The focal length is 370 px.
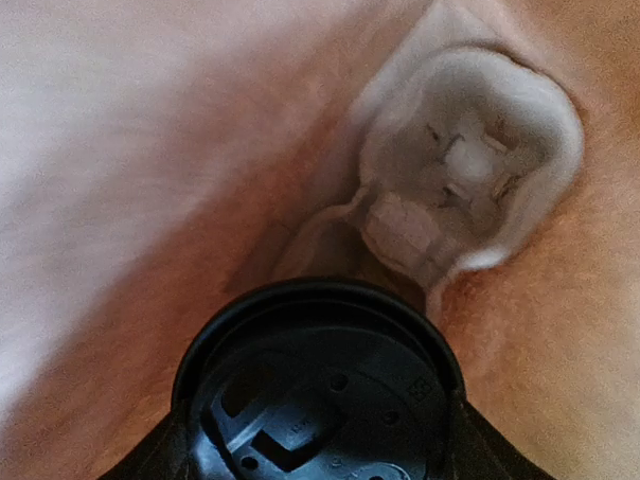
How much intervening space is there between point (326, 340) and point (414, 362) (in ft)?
0.068

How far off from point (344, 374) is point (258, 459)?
2.9cm

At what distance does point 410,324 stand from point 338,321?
0.063 ft

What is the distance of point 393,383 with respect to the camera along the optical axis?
0.077 m

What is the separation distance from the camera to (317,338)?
80mm

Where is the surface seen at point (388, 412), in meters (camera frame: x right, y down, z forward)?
(0.016, 0.039, 0.076)

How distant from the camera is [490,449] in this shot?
59 millimetres

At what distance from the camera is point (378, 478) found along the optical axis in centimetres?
7.1

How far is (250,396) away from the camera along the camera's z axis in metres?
0.077

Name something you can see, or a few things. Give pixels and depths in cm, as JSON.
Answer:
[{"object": "takeout coffee", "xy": [319, 387], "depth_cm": 7.8}]

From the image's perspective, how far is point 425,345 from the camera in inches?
3.43

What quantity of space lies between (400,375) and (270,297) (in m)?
0.036

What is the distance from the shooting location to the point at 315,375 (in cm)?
7.8

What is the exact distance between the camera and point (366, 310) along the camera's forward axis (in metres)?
0.087

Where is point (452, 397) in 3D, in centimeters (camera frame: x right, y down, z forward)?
(3.3, 3.9, 8.0)
